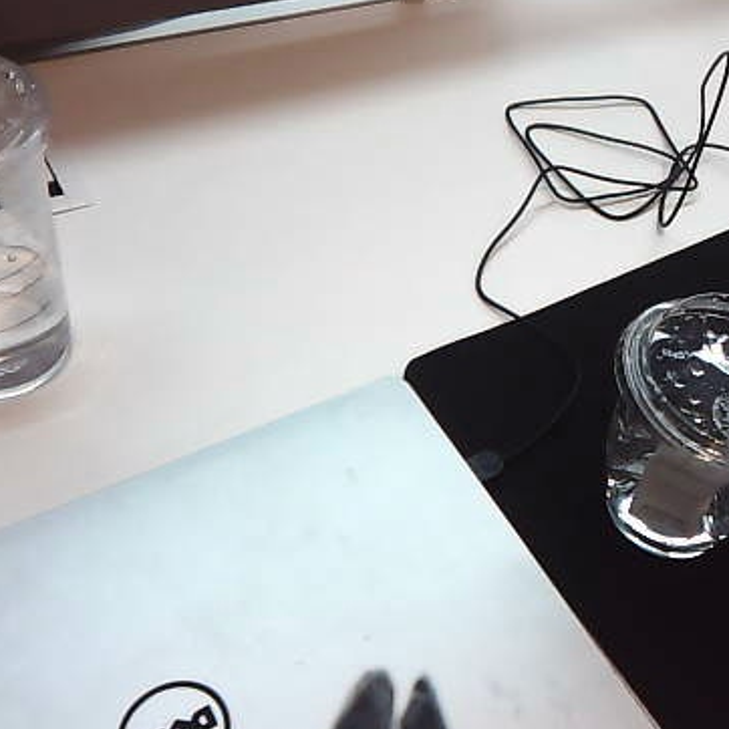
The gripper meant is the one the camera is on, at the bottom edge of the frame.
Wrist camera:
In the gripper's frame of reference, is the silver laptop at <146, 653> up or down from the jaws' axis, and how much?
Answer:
The up/down move of the end effector in its own frame that lines it up with the silver laptop at <146, 653> is 20.2 cm down.
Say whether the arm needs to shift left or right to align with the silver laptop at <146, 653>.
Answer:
Compared with the jaws, the silver laptop at <146, 653> is off to the left.
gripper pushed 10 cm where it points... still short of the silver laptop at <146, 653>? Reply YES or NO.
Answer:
YES
